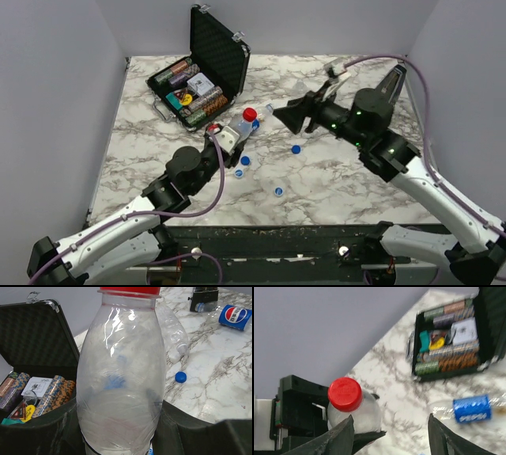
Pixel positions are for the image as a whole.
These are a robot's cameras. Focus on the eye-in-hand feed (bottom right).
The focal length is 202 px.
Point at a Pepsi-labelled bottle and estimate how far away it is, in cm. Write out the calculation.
Pixel: (472, 408)
Endpoints: (482, 395), (485, 420)
Apparent size = √((485 - 482)² + (420 - 395)²) = 25 px
Actual size ≈ 5.4 cm
Depth = focal length · actual size / apparent size = 202 · 5.4 / 25 = 43.6 cm
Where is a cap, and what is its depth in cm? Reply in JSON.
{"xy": [344, 394], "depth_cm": 18.5}
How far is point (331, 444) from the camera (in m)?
0.10
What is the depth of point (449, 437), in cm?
10.1
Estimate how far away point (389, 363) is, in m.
0.70
